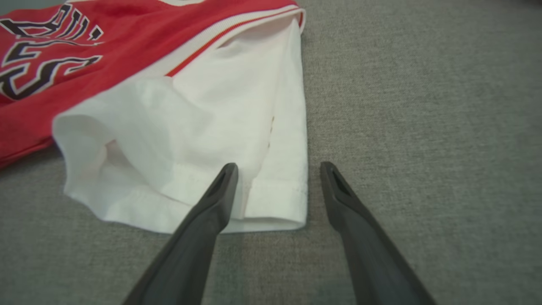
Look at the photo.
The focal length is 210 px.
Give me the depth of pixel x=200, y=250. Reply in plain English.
Looks like 6.7 cm.
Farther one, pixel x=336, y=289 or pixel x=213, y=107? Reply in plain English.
That would be pixel x=213, y=107.
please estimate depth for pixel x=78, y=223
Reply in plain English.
Its depth is about 10.8 cm.
